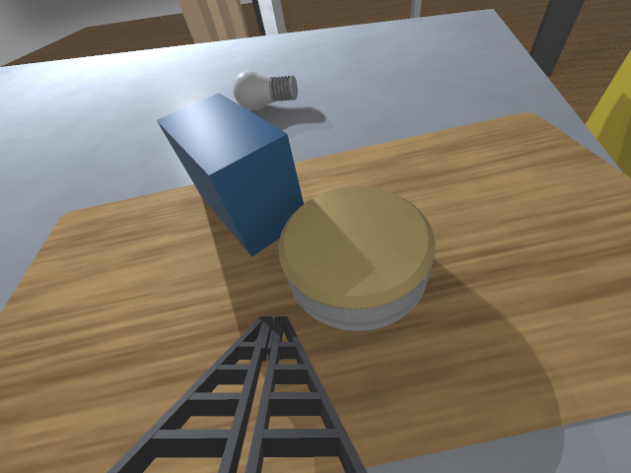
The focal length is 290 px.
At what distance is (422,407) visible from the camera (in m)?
0.129

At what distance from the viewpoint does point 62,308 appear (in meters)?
0.194

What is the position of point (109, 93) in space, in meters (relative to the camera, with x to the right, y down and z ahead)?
(-0.337, -0.235, 0.468)

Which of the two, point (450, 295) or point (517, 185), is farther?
point (517, 185)

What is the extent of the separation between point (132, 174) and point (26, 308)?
0.149m

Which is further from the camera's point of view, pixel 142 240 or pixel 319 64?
pixel 319 64

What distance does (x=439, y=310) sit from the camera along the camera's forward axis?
0.513ft

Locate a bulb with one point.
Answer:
(262, 90)

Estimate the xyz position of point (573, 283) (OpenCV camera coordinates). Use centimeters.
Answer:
(14.1, 2.6, 15.6)

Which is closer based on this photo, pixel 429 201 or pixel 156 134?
pixel 429 201

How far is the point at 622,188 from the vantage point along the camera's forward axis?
0.192 metres

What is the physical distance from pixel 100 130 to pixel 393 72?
0.391 metres

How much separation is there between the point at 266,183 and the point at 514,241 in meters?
0.157

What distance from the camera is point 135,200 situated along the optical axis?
0.863 feet

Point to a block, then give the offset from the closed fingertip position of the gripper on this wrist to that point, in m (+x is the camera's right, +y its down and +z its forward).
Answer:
(237,168), offset (-0.022, -0.078, 0.016)

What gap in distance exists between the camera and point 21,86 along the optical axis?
1.873ft

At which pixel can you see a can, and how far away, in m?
[357, 257], 0.144 m

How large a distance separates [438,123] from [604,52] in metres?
2.147

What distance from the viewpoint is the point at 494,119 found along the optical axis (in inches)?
10.44

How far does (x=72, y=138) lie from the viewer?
373 mm
